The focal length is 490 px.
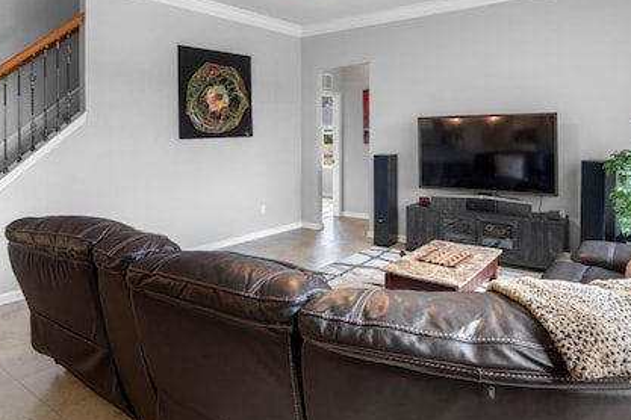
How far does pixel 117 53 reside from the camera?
4.66 meters

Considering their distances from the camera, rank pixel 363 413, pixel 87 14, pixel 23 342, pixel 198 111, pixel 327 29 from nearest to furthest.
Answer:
1. pixel 363 413
2. pixel 23 342
3. pixel 87 14
4. pixel 198 111
5. pixel 327 29

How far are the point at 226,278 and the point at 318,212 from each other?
220 inches

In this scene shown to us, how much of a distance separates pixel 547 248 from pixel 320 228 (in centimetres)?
309

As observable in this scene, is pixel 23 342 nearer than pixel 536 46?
Yes

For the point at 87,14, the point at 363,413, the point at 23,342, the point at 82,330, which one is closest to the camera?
the point at 363,413

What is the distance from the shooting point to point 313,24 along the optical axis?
647 cm

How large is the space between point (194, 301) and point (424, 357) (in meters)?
0.69

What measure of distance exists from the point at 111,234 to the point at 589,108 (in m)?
4.54

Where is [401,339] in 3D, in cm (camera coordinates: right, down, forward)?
(18, 26, 100)

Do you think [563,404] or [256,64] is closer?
[563,404]

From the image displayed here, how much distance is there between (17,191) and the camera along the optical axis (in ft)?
13.1

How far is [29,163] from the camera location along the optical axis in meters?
4.05

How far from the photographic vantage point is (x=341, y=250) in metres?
5.65

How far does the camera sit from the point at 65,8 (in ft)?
16.6

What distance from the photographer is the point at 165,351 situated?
1.57 meters

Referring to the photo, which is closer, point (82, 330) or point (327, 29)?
point (82, 330)

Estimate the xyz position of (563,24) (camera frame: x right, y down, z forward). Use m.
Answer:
(2.42, -1.81, 4.78)

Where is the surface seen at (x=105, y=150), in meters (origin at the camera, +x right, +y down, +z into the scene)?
(-1.98, -0.56, 4.61)

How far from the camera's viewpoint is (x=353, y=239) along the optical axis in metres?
6.27

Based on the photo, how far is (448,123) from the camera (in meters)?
5.30

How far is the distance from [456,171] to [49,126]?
421 centimetres

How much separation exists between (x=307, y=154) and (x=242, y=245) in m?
1.72
